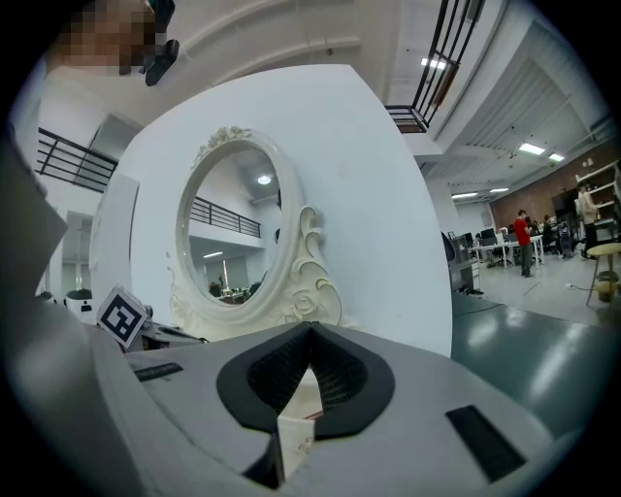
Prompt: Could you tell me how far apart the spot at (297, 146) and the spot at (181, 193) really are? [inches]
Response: 19.3 in

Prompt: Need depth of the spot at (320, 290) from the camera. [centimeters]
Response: 32.7 cm

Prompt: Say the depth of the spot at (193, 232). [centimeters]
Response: 49.1 cm

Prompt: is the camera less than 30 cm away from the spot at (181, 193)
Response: no

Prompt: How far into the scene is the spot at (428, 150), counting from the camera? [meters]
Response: 1.698 m

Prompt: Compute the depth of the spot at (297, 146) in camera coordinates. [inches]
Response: 16.8 in

